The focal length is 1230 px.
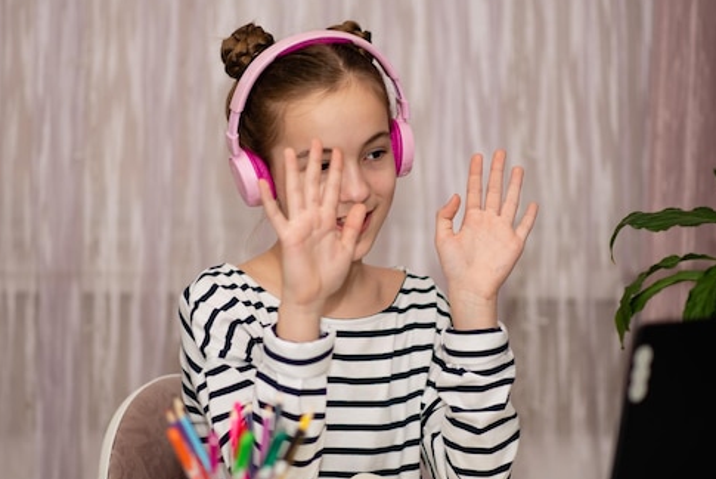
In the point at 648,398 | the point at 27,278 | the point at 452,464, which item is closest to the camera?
the point at 648,398

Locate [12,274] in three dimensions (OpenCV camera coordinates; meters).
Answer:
(-0.70, 0.07, 2.48)

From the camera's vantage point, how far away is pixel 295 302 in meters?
1.23

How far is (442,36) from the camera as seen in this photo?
2784 millimetres

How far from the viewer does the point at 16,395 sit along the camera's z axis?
2.49 metres

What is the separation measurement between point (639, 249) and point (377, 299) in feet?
4.81

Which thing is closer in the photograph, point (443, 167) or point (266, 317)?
point (266, 317)

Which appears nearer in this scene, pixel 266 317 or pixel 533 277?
pixel 266 317

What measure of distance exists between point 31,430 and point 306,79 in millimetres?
1277

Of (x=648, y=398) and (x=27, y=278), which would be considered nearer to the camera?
(x=648, y=398)

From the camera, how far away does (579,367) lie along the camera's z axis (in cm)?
293

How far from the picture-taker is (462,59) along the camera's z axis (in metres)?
2.81

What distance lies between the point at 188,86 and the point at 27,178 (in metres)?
0.38

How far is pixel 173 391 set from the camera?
1.56 meters

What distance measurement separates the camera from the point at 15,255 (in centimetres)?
249

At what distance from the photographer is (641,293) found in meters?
2.10

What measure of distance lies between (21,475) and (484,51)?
1.38 meters

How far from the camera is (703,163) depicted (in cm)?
287

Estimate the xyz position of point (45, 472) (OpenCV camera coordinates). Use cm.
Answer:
(-64, 48, 250)

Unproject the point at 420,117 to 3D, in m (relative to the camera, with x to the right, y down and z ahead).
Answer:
(0.14, -0.27, 2.76)

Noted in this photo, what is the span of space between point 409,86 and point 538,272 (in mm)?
543

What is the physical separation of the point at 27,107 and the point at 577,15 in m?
1.29

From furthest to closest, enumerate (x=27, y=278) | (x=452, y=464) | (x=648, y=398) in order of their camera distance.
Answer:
1. (x=27, y=278)
2. (x=452, y=464)
3. (x=648, y=398)
